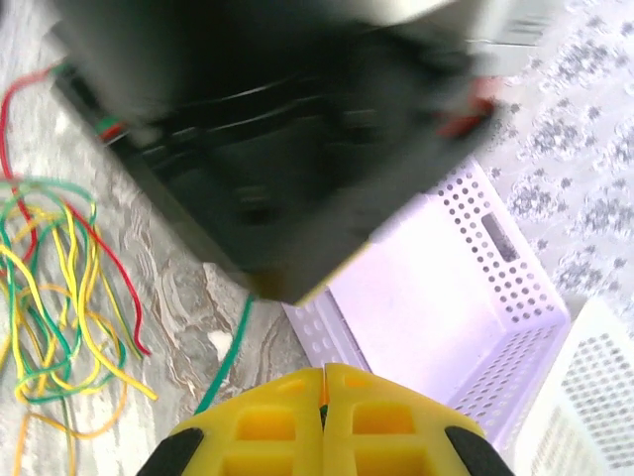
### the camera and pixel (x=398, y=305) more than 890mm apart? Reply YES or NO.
NO.

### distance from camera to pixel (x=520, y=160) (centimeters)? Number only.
51.6

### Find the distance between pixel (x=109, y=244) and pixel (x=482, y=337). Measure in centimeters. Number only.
42.5

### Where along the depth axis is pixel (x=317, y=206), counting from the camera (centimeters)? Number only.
6.1

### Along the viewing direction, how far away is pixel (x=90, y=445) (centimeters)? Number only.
21.3

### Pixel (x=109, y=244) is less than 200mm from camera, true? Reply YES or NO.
NO.

